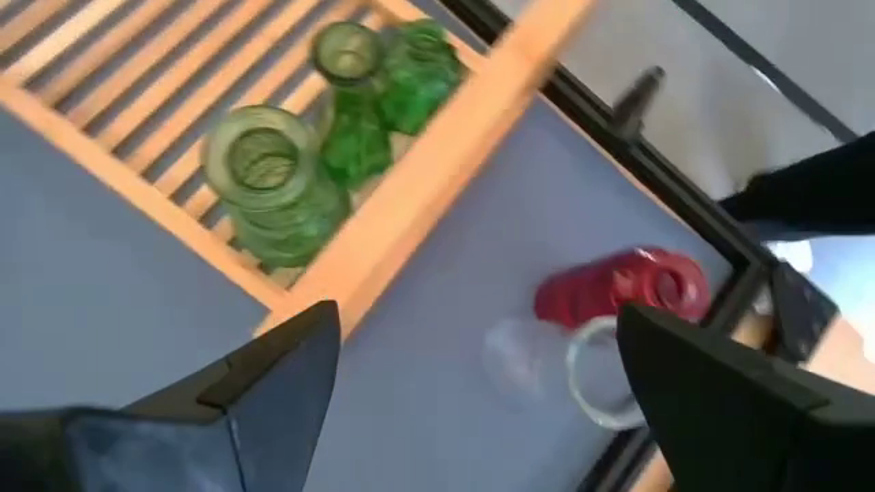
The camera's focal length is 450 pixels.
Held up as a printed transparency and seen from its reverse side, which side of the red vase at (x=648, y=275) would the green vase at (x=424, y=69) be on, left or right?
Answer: Right.
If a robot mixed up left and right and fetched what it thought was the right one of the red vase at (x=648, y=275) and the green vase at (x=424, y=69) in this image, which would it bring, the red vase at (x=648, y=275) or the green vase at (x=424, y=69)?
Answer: The green vase.
